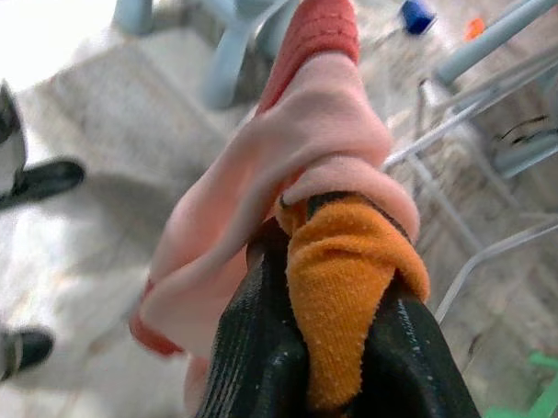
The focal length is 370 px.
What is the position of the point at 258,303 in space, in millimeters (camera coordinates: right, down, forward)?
(-3, 15, 60)

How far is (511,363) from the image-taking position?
1.011 m

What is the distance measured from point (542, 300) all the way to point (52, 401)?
4.159ft

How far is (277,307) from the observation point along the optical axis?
6.0cm

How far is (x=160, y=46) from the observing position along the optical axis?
0.895 m

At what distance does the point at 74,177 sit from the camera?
735 millimetres

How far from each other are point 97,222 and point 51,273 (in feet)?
0.402

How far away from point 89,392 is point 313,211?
0.807m

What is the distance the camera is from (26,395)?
0.674 m

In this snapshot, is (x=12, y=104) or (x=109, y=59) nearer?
(x=12, y=104)

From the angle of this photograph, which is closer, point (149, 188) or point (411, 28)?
point (149, 188)

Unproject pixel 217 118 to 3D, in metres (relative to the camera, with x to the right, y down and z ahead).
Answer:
(-0.146, -0.214, 0.888)

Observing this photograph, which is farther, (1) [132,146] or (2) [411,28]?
(2) [411,28]

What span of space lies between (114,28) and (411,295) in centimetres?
100.7

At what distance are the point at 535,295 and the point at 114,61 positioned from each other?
4.283ft

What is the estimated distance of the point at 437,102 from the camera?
3.791 ft

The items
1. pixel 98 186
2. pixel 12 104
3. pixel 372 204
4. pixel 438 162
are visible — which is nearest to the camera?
pixel 372 204

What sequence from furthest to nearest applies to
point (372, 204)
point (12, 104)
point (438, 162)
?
point (438, 162)
point (12, 104)
point (372, 204)

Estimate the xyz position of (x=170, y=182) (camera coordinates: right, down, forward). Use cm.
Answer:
(-23.7, -5.8, 82.3)

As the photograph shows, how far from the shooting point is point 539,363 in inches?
41.06

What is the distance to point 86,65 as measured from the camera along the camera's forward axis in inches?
32.68

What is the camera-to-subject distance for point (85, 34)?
847 mm

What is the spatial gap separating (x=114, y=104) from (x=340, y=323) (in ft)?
2.930
